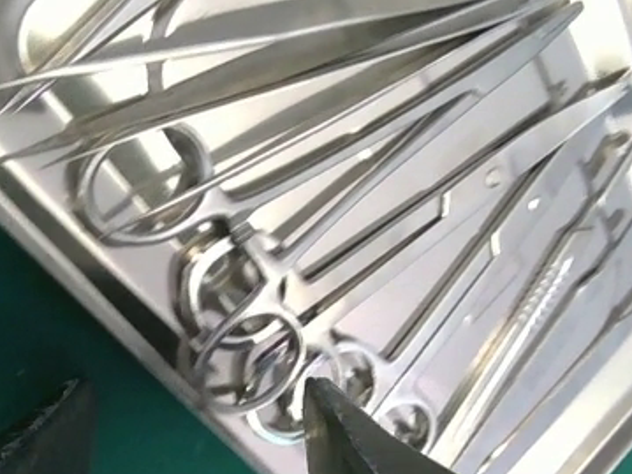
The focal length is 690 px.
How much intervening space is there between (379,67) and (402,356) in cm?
7.5

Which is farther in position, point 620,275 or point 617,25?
point 620,275

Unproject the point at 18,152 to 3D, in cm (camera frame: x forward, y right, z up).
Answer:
(12.5, -5.6, 1.6)

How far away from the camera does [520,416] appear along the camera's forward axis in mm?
223

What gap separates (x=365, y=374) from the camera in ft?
0.597

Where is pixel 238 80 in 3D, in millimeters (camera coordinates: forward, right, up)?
(146, -17, 33)

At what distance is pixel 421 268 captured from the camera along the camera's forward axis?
0.186 metres

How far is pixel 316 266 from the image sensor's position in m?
0.167

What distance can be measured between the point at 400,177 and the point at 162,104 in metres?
0.065

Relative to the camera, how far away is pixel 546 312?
0.216m

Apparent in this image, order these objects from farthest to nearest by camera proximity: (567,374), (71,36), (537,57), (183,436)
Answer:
(567,374), (537,57), (183,436), (71,36)

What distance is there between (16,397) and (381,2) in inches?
4.65

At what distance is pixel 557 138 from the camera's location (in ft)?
0.657

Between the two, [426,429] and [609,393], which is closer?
[426,429]

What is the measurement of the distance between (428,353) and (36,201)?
11.3 centimetres

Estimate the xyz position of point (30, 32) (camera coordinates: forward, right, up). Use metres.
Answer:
(0.122, -0.052, 0.037)

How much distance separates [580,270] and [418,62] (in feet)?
0.306

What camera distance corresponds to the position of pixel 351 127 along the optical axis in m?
0.165

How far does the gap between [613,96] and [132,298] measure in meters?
0.149

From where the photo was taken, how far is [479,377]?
0.207m

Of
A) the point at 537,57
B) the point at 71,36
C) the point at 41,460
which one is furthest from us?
the point at 537,57

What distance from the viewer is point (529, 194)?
0.199 metres

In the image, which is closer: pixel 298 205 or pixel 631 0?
pixel 298 205
